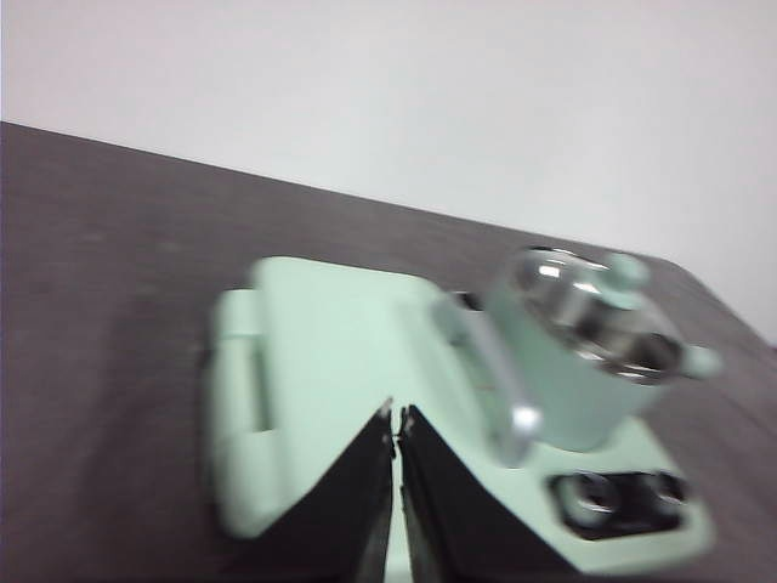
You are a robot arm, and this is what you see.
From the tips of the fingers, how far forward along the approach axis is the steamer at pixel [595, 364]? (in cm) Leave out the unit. 23.6
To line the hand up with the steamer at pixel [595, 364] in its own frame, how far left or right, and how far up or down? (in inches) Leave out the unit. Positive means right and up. (5.3, -4.3)
